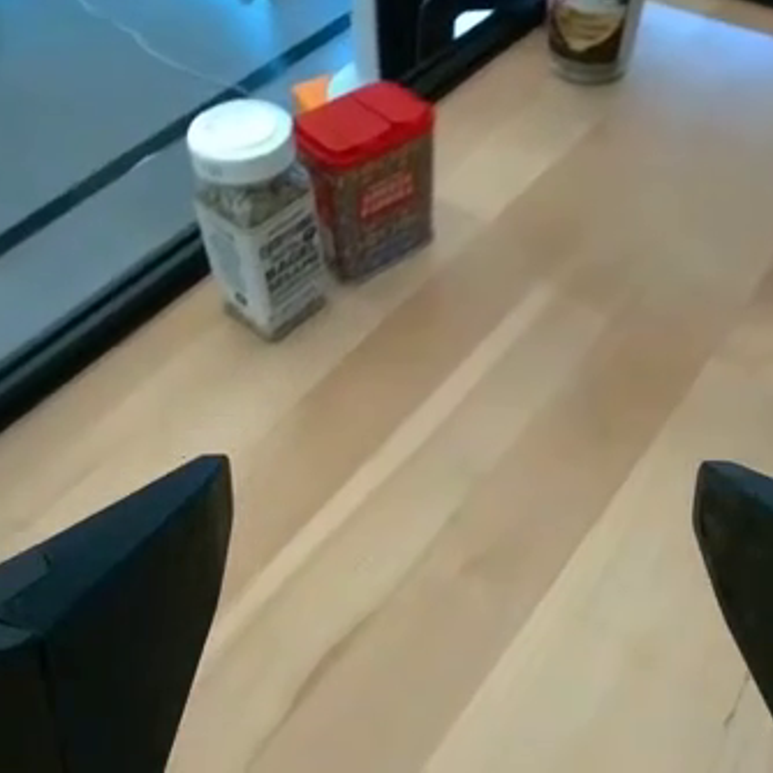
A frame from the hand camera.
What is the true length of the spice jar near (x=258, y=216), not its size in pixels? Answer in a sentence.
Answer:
Lengthwise, the spice jar near (x=258, y=216) comes in at around 11.5 centimeters.
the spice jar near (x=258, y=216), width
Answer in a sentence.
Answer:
A gripper closing on the spice jar near (x=258, y=216) needs an opening of about 5.3 centimeters.
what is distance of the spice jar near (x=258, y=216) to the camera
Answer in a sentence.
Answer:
Seen from the camera, the spice jar near (x=258, y=216) lies at a depth of 32.6 centimeters.
